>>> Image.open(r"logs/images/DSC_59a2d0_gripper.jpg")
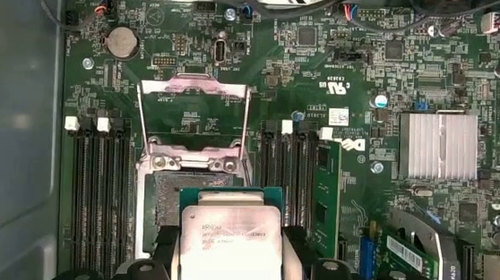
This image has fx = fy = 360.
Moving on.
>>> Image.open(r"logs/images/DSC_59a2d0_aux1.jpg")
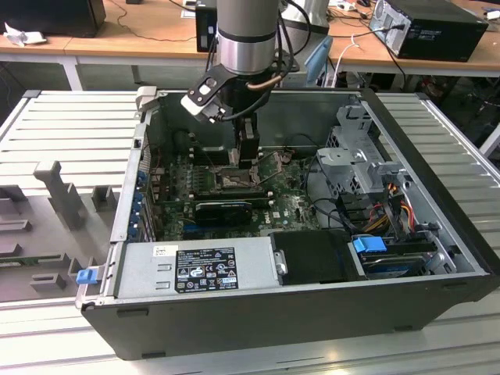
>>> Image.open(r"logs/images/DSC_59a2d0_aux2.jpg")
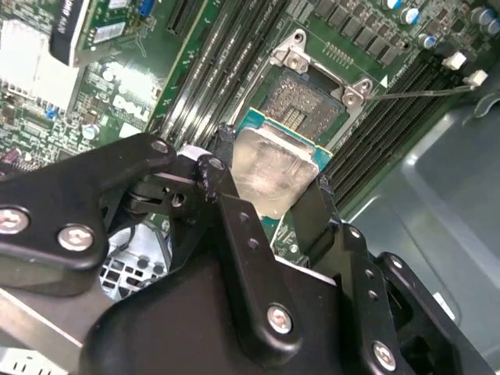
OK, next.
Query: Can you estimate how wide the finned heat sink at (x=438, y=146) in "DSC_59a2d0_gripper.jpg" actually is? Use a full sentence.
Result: Width-wise, the finned heat sink at (x=438, y=146) in "DSC_59a2d0_gripper.jpg" comes in at 46 mm.
